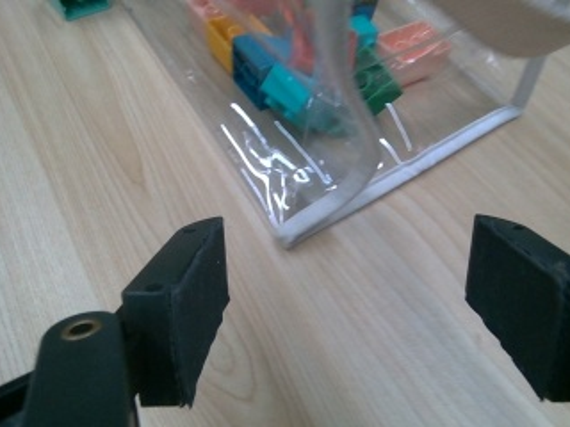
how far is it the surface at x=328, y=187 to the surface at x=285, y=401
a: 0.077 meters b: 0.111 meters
b: 0.111 meters

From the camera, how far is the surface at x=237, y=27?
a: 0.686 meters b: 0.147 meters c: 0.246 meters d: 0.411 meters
c: 0.246 meters

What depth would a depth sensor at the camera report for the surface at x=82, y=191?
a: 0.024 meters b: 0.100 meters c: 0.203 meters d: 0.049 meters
c: 0.203 meters

